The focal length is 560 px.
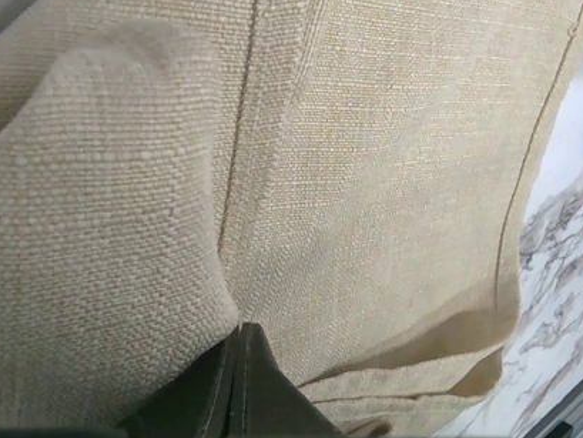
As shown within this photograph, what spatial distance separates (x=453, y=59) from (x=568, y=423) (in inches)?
18.50

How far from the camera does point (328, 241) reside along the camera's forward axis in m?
0.17

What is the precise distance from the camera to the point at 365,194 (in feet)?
0.56

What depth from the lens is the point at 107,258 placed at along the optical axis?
0.09m

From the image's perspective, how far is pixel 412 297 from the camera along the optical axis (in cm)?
21.7

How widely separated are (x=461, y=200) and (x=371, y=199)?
0.06 m

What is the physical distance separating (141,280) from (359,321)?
0.11m

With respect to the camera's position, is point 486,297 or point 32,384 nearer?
point 32,384

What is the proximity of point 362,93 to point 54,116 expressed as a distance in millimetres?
92

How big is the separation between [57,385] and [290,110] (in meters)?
0.08

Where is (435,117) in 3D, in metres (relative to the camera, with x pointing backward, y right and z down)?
(-0.185, 0.046, -0.032)

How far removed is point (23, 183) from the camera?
0.269 feet

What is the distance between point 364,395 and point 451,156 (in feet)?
0.30

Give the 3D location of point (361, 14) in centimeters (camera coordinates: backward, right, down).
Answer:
(-14.4, 1.7, -5.0)

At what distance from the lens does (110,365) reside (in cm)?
9.9

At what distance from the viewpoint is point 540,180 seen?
270mm

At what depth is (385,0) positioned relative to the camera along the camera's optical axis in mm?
149

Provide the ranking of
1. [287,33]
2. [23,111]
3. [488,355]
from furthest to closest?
[488,355], [287,33], [23,111]

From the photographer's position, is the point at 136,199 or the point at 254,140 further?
the point at 254,140

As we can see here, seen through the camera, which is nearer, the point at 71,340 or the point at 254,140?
the point at 71,340

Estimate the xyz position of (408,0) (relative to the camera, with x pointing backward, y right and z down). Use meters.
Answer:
(-0.155, 0.031, -0.058)

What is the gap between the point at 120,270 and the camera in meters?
0.10

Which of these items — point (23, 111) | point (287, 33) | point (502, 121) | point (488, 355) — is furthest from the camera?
point (488, 355)
